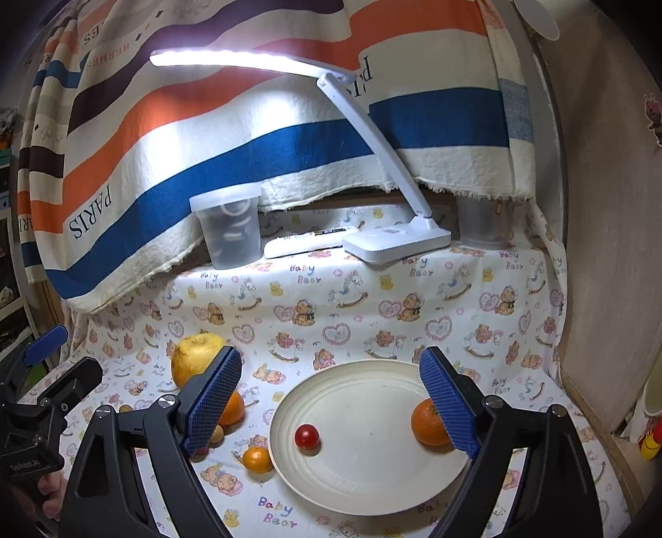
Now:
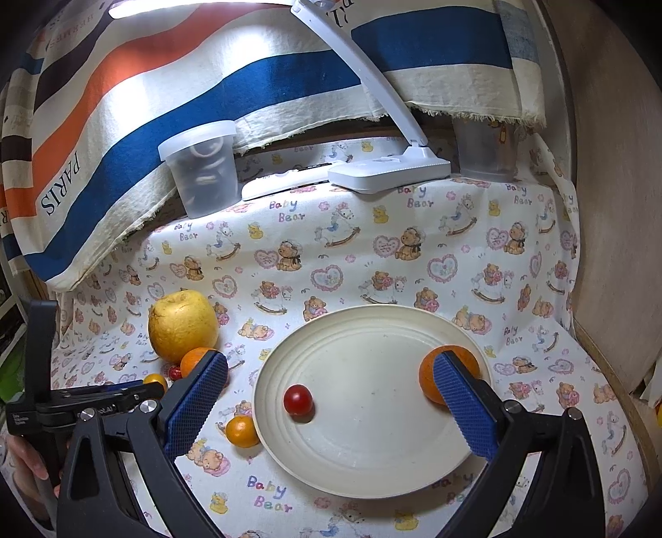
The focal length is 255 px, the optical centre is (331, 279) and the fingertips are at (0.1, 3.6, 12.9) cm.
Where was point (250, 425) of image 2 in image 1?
[264, 453]
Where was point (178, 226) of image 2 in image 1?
[204, 275]
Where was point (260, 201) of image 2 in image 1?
[281, 262]
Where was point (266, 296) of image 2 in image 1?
[280, 346]
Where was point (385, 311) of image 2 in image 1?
[386, 365]
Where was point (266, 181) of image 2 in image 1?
[286, 241]
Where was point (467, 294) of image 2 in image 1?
[459, 351]
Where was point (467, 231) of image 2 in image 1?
[462, 296]
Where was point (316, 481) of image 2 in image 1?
[319, 500]
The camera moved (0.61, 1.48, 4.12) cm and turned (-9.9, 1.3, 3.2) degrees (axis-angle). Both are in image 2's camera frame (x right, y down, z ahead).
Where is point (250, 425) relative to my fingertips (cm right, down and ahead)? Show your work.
Same point in image 1: (264, 453)
Lens distortion: too large to triangulate
Estimated depth ≈ 16.5 cm
Right of the camera ≈ -6.2 cm
Down from the camera ≈ 11.2 cm
Offset = (right, down, depth) - fingertips = (-6.2, 11.2, 16.5) - (0.1, 3.6, 12.9) = (-6.3, 7.6, 3.6) cm
If I closed now, would that point be between the fingertips? no
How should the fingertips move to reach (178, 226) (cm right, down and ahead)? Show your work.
Same point in image 1: (204, 275)
Lens distortion: too large to triangulate
Estimated depth ≈ 27.0 cm
Right of the camera ≈ -18.9 cm
Down from the camera ≈ -6.5 cm
Offset = (right, down, depth) - fingertips = (-18.9, -6.5, 27.0) - (0.1, 3.6, 12.9) = (-19.0, -10.1, 14.1) cm
If I closed now, would that point be between the fingertips? no
